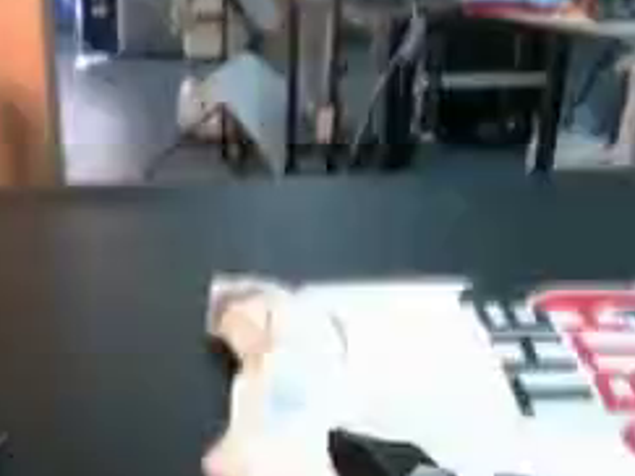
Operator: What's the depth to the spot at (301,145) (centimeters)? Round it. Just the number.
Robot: 385
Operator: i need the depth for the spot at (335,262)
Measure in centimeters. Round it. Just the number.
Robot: 62
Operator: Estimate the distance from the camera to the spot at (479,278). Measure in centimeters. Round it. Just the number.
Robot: 60
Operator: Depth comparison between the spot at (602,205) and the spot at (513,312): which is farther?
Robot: spot at (602,205)
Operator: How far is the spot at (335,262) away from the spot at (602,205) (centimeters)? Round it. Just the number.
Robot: 25
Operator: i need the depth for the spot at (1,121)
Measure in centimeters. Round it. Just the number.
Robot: 124
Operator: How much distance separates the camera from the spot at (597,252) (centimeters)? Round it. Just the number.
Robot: 66
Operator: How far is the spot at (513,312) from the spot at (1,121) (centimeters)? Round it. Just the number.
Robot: 98
